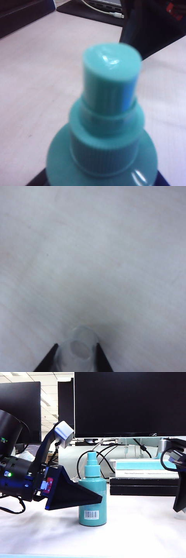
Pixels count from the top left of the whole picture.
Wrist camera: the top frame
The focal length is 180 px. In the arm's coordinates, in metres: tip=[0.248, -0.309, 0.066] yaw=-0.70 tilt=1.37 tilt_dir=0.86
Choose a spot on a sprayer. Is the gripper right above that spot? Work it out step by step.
Sprayer: pixel (110, 89)
Spot straight below the gripper: (102, 163)
Error right in the image ≈ 0.003 m
Error up in the image ≈ -0.004 m
Image right, in the arm's axes = (cos(yaw), sin(yaw)) = (cos(-0.70), sin(-0.70)) = (0.765, -0.644)
Image up, in the arm's axes = (-sin(yaw), cos(yaw)) = (0.644, 0.765)
Move = error right × image right + error up × image up = 0.003 × (0.765, -0.644) + (-0.004) × (0.644, 0.765) = (0.000, -0.005) m
New position = tip + move = (0.248, -0.309) + (0.000, -0.005) = (0.248, -0.314) m
Length of the move = √(0.000² + (-0.005)²) = 0.005 m
Lined up (within 0.02 m)? 0.005 < 0.02, so yes
